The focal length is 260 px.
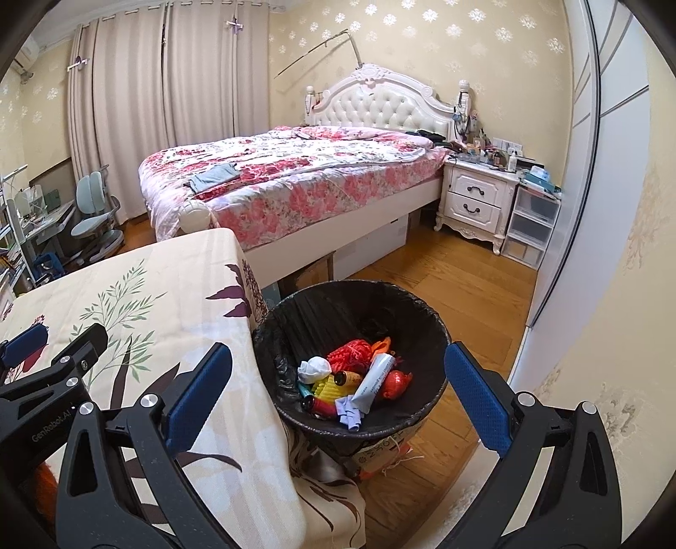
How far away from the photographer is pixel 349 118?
2.311 m

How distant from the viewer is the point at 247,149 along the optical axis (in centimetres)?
130.0

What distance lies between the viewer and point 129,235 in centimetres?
198.8

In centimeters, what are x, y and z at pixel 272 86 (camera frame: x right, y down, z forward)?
(-87.9, -244.4, 270.7)

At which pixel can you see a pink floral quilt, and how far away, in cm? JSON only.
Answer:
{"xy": [296, 173], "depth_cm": 89.0}

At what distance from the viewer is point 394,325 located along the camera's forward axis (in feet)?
1.446

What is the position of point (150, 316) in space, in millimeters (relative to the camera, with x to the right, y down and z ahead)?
(-241, 56, 267)

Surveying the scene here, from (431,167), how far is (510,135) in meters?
0.838

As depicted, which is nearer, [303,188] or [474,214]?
[303,188]

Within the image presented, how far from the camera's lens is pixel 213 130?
8.011ft

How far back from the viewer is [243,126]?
8.840 ft

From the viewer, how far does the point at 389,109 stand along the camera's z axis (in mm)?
1987

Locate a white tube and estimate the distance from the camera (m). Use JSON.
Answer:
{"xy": [374, 380], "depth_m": 0.337}

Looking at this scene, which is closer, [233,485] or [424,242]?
[233,485]

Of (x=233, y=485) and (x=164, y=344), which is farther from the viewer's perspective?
(x=164, y=344)

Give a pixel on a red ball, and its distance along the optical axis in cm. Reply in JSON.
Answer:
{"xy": [395, 382], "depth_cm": 33.0}

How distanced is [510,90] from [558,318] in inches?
70.31

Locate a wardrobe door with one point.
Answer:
(592, 190)

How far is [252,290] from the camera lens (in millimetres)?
476

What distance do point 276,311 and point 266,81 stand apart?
344.5 centimetres

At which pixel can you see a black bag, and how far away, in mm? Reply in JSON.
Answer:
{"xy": [292, 321], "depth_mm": 401}

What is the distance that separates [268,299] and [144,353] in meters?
0.810

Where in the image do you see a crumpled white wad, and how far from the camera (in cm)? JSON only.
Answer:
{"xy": [314, 366], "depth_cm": 37.2}
